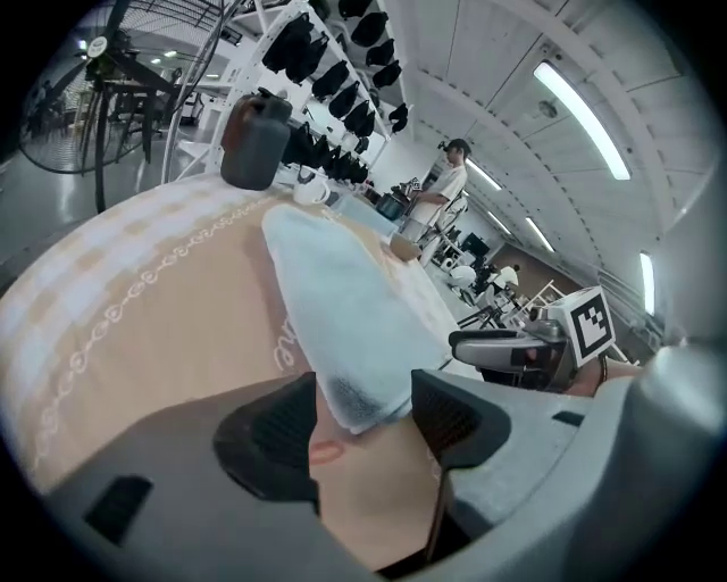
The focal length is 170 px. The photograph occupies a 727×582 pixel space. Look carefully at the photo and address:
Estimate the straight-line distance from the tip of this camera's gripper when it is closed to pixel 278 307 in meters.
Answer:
0.12

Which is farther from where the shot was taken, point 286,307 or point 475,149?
point 475,149

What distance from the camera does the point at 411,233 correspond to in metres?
1.55

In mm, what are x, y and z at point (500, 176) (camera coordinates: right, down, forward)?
(3196, -2644, 2996)

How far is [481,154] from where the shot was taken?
2801mm

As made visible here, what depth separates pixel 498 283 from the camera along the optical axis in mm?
4303

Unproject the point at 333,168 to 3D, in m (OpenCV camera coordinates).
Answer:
(-0.266, -0.999, 1.250)

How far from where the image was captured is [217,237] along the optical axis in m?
0.18

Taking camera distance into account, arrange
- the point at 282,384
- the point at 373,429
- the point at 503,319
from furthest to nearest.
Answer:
the point at 503,319 > the point at 373,429 > the point at 282,384

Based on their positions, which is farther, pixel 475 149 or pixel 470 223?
pixel 470 223

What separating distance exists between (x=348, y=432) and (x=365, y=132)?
1775 millimetres

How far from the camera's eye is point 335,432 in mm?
110

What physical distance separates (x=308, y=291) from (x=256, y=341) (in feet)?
0.23

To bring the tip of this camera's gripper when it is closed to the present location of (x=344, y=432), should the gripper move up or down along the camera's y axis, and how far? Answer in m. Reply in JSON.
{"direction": "down", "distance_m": 0.063}

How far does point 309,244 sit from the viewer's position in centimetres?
22.3

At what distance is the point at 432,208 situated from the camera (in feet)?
4.59

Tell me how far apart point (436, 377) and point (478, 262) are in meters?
6.01

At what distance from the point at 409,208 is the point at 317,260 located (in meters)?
1.59

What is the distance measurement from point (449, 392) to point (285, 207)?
0.30 meters

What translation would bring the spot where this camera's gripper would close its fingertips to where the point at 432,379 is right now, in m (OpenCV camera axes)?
(0.026, -0.008, -0.033)

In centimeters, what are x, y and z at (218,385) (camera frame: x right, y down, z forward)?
(-10.5, 7.0, 9.0)

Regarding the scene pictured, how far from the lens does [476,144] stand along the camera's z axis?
261.7 cm

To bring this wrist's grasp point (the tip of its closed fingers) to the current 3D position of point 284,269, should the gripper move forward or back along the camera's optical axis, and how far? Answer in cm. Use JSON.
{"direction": "forward", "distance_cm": 7.1}

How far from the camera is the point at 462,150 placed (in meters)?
1.21

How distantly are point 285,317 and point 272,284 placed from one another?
0.05 metres

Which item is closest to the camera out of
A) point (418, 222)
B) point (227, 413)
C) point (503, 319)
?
point (227, 413)

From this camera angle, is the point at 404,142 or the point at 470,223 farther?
the point at 470,223
